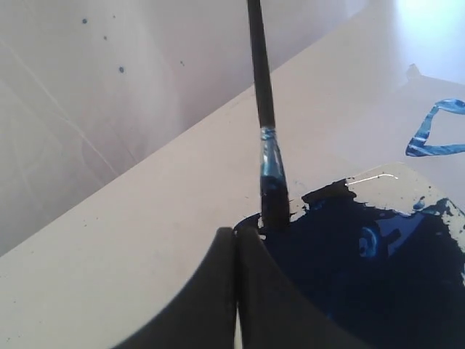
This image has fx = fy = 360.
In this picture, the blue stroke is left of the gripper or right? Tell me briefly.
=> Right, I think.
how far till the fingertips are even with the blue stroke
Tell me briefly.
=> 35 cm.
